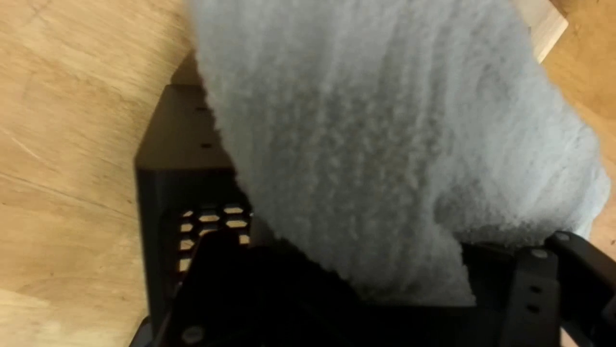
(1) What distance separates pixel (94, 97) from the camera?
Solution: 20.1 cm.
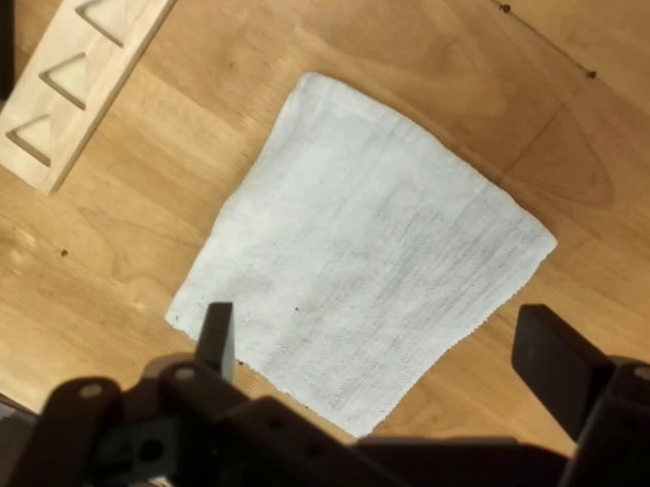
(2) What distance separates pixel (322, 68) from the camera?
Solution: 33.9 cm.
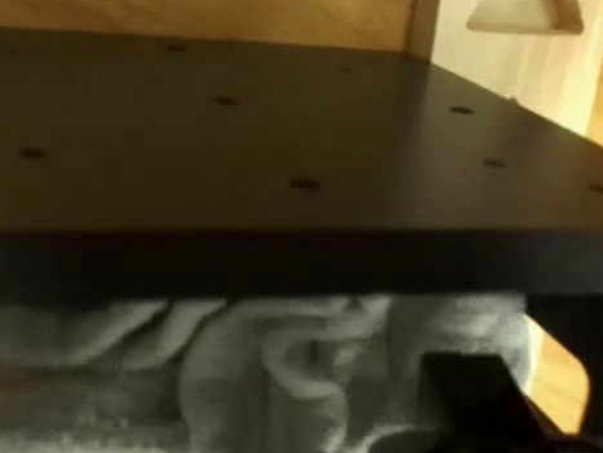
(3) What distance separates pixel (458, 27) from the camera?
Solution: 25.4 cm.
